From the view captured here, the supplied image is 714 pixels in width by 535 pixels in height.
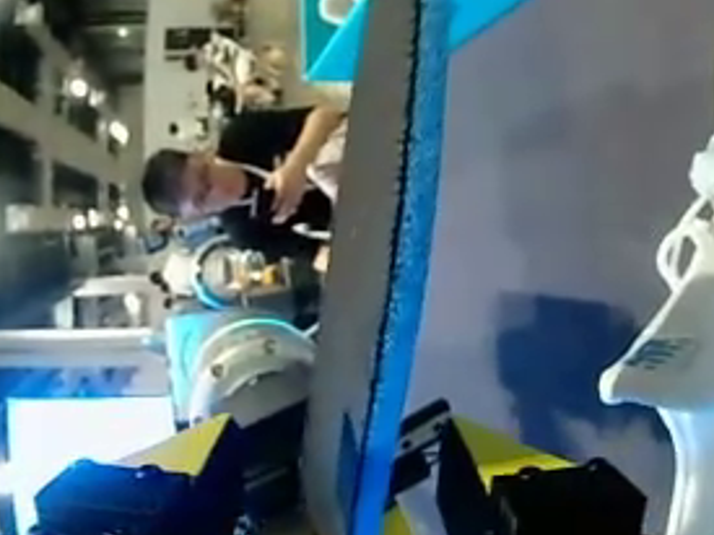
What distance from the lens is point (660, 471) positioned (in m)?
0.327

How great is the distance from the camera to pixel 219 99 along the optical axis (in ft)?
20.448

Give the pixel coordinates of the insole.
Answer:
(385, 307)

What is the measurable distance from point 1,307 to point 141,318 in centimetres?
213.7

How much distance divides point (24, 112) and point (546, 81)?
806.2 centimetres

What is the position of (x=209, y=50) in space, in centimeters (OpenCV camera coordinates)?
(-188.4, -273.8, 638.0)

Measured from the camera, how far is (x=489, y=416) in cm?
57.8

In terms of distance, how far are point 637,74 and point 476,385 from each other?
15.32 inches

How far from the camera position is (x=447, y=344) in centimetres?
67.3

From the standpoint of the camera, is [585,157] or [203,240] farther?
[203,240]

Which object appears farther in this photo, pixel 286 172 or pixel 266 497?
pixel 286 172

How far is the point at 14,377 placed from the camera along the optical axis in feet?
19.204

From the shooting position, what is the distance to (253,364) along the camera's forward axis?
299 millimetres

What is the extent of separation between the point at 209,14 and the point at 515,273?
7042 mm

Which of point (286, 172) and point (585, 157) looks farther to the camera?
point (286, 172)

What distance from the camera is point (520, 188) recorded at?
491 millimetres

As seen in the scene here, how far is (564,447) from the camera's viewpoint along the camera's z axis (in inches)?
17.37

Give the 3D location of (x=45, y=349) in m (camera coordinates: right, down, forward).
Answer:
(-3.665, 1.038, 5.684)
